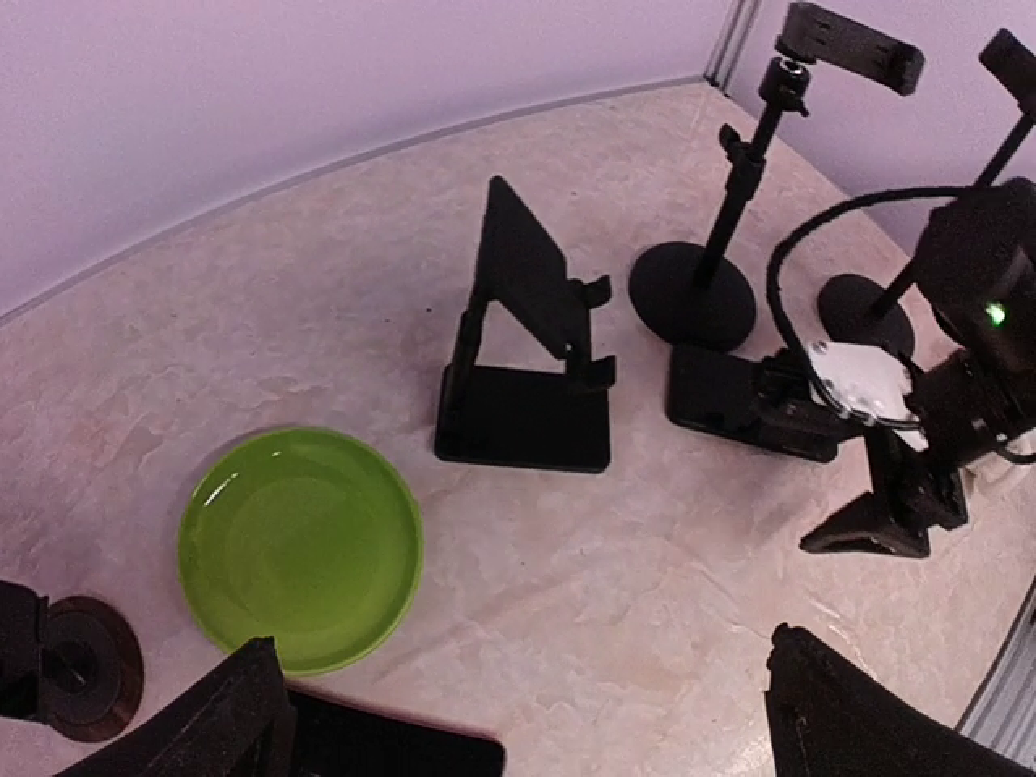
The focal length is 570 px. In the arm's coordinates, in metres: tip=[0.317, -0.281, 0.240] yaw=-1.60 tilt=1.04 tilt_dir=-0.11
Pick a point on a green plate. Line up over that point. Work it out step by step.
Green plate: pixel (300, 530)
Going straight down, the gripper lands at: (472, 705)
Gap right in the picture: about -0.106 m
Gap up in the picture: about 0.097 m
Picture right, in the arm's axes = (cos(yaw), sin(yaw)) = (cos(-1.60), sin(-1.60)) = (-0.029, -1.000)
Picture up, in the arm's axes = (-sin(yaw), cos(yaw)) = (1.000, -0.029)
Move = gap right * picture right + gap up * picture up = -0.106 * (-0.029, -1.000) + 0.097 * (1.000, -0.029) = (0.100, 0.103) m
Goal = tip + move = (0.317, -0.281) + (0.100, 0.103) = (0.417, -0.178) m
Length of the move = sqrt(0.100^2 + 0.103^2) = 0.144 m
Already lined up (within 0.02 m)? 0.144 >= 0.02, so no
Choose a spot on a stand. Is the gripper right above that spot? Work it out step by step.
Stand: pixel (502, 416)
Going straight down, the gripper lands at: (472, 705)
Gap right in the picture: about 0.017 m
Gap up in the picture: about 0.181 m
Picture right, in the arm's axes = (cos(yaw), sin(yaw)) = (cos(-1.60), sin(-1.60)) = (-0.029, -1.000)
Picture up, in the arm's axes = (-sin(yaw), cos(yaw)) = (1.000, -0.029)
Move = gap right * picture right + gap up * picture up = 0.017 * (-0.029, -1.000) + 0.181 * (1.000, -0.029) = (0.181, -0.022) m
Goal = tip + move = (0.317, -0.281) + (0.181, -0.022) = (0.498, -0.303) m
Length of the move = sqrt(0.181^2 + (-0.022)^2) = 0.182 m
Lined up (within 0.02 m)? 0.182 >= 0.02, so no
